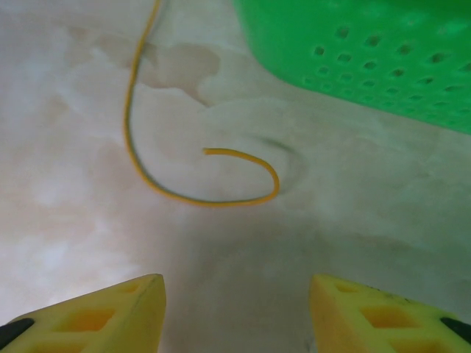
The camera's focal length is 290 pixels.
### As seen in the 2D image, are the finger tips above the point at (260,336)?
Yes.

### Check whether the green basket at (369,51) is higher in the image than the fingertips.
Yes.

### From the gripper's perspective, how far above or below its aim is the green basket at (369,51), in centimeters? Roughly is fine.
That's 7 cm up, gripper frame.

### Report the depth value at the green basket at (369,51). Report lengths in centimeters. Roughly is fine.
The camera is 8 cm from the green basket at (369,51).

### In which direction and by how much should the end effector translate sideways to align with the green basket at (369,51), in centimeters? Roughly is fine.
About 3 cm to the right, I think.

